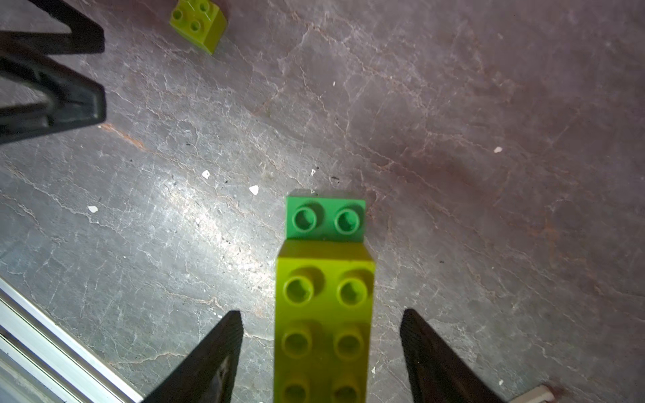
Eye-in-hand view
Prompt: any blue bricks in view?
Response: No, there's no blue brick in view.

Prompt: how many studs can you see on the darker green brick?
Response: Two studs are visible on it.

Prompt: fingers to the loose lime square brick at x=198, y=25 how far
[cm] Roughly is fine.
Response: Approx. 23 centimeters.

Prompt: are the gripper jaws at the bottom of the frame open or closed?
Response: open

